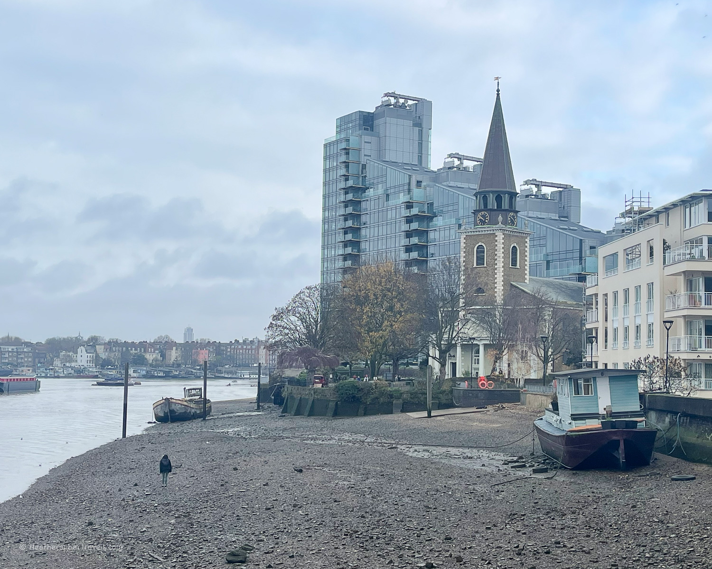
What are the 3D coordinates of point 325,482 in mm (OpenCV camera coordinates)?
(-1049, 6915, 30078)

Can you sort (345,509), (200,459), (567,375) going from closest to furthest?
(345,509)
(567,375)
(200,459)

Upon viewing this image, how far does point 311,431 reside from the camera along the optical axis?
2089 inches

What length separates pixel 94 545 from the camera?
22.7 meters

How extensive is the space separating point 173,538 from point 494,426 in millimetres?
27687

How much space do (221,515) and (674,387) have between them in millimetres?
24206

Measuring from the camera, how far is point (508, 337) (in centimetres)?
7644

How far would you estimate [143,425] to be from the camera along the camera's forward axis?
70625mm

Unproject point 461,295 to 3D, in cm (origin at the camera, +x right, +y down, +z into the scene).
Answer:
(947, 96, 7744)

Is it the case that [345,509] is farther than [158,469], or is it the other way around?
[158,469]

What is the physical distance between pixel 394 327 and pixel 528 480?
153 ft

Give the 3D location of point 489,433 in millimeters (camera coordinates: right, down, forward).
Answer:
(6761, 7581, 43875)

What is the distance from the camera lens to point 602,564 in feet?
58.6

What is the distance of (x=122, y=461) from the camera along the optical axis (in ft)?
135

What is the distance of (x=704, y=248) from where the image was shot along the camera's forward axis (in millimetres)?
45875

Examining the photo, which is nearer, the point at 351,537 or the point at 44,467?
the point at 351,537

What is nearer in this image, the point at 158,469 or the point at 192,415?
the point at 158,469

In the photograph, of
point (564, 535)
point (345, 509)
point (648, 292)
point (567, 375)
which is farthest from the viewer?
point (648, 292)

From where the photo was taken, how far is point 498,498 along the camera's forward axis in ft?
84.0

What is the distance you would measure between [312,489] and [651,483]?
426 inches

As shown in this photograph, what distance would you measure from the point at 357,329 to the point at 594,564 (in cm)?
5975

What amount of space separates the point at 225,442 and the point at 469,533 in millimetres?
28750

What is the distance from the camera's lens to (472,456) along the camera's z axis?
36062 mm
